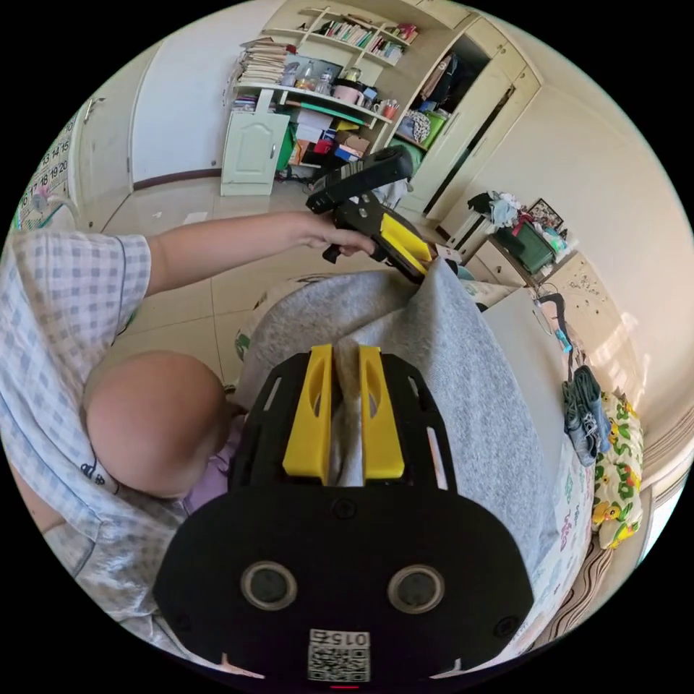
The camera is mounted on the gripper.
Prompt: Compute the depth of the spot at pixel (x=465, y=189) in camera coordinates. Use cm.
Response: Estimated at 173.5 cm.

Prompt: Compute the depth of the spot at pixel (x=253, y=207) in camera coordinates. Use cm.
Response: Estimated at 118.0 cm.

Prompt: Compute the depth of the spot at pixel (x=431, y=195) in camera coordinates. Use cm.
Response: Estimated at 178.4 cm.

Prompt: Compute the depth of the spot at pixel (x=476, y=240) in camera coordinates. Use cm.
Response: Estimated at 151.2 cm.

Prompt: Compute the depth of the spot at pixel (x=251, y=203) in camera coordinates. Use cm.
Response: Estimated at 120.6 cm.

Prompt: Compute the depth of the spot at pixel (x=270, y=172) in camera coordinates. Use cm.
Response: Estimated at 115.6 cm.

